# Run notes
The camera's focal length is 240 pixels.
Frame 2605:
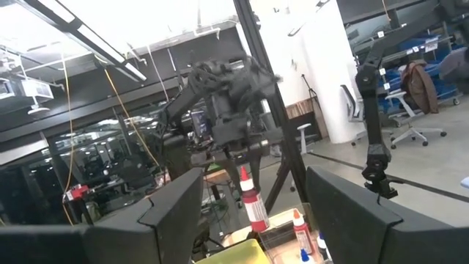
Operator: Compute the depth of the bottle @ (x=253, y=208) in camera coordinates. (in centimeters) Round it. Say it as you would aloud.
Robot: Forty-four centimetres
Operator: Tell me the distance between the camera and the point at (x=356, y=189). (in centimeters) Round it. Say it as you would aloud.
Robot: Eight centimetres
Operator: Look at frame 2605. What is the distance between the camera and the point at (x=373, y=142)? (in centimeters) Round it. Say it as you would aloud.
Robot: Seventy-five centimetres
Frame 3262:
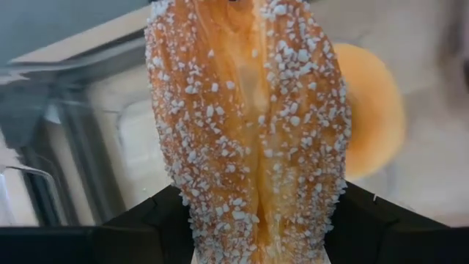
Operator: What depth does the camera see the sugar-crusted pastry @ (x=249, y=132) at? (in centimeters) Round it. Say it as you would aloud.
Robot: Seven centimetres
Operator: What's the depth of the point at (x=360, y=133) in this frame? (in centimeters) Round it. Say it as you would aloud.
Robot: Seventeen centimetres
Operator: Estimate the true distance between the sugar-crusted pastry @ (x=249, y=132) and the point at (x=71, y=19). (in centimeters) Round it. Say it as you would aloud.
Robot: Twenty-three centimetres
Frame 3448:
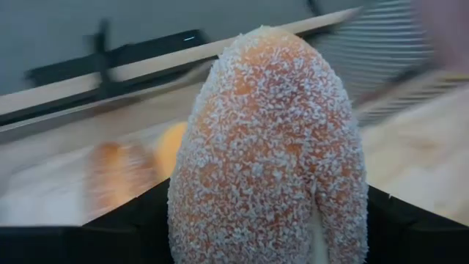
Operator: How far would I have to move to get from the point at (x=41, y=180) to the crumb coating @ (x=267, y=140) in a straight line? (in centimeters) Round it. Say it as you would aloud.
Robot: Twenty-seven centimetres
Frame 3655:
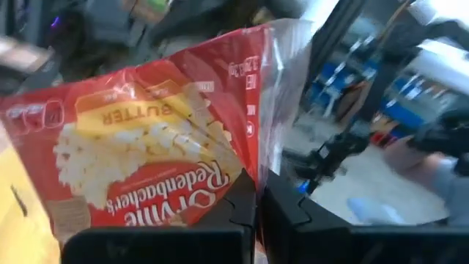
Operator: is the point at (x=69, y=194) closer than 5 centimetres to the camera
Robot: No
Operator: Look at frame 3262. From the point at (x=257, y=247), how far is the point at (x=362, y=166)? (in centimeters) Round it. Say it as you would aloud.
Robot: Thirteen centimetres
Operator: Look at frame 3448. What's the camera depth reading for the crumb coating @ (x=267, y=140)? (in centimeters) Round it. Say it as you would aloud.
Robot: Six centimetres
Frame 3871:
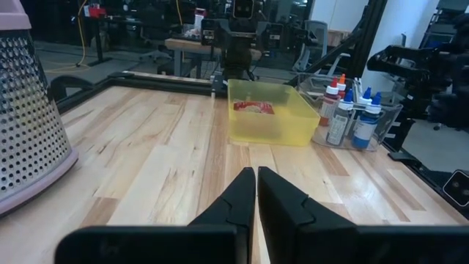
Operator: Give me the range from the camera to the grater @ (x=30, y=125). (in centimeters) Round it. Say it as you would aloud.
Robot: Twenty-eight centimetres
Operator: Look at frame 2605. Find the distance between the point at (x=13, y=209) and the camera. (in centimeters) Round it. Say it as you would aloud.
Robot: Four hundred one centimetres
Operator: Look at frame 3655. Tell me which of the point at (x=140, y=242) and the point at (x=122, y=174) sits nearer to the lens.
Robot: The point at (x=140, y=242)
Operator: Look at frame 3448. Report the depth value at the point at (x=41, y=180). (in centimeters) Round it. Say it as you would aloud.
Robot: Twenty-three centimetres
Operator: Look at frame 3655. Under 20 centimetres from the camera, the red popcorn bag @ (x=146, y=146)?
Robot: Yes
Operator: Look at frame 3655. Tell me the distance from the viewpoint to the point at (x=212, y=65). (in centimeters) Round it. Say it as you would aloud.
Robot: Eleven centimetres
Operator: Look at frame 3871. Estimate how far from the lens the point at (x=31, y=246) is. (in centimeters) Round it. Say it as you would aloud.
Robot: Twenty-four centimetres
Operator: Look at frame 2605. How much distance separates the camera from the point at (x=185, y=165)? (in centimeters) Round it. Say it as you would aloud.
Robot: Sixty-five centimetres
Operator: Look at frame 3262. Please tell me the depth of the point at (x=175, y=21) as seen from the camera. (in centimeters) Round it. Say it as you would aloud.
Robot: Six centimetres
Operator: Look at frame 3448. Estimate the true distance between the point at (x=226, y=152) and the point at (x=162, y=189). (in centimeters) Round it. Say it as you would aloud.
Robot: Three centimetres
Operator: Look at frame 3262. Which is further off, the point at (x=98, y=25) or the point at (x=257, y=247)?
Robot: The point at (x=98, y=25)
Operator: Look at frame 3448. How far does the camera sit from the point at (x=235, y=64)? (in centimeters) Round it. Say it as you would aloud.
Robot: Seven centimetres
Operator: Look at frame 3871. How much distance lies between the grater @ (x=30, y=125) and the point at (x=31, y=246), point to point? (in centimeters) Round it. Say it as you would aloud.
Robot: Thirteen centimetres
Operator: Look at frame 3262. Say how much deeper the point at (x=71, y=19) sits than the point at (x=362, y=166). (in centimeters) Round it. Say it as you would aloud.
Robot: Four centimetres
